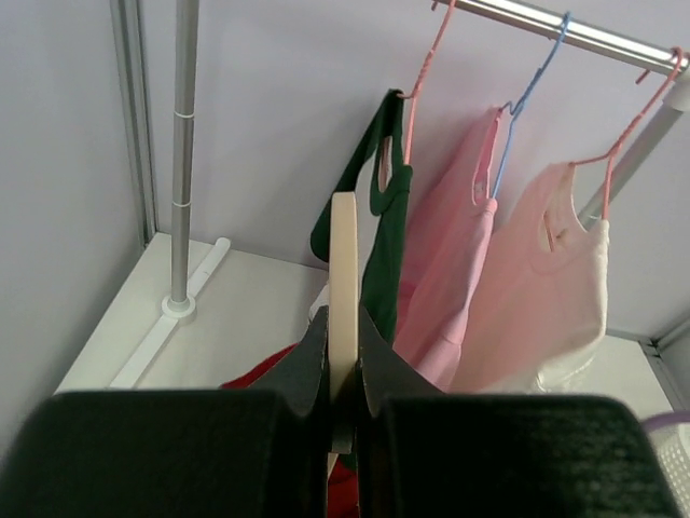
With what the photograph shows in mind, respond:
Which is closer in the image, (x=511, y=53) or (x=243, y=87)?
(x=511, y=53)

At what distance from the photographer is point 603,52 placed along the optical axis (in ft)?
1.257

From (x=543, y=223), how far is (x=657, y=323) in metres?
0.704

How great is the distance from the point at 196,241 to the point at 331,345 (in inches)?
32.37

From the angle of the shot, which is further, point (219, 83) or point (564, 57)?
point (219, 83)

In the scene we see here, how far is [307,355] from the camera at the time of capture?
0.319 feet

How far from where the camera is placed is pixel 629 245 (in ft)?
2.704

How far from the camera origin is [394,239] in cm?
38.4

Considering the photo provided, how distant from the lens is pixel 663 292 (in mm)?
910

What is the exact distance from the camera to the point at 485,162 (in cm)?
49.2

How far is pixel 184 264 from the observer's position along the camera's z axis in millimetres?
647

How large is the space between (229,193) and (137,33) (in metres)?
0.289

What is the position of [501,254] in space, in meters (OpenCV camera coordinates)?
(0.199, -0.011, 0.546)

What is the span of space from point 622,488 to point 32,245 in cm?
62.1

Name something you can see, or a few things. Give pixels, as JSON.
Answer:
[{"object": "beige hanger", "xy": [343, 248]}]

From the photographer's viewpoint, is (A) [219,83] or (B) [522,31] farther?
(A) [219,83]

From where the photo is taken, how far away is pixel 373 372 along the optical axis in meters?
0.087

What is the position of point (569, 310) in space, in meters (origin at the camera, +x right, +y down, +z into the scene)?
(0.187, 0.040, 0.354)
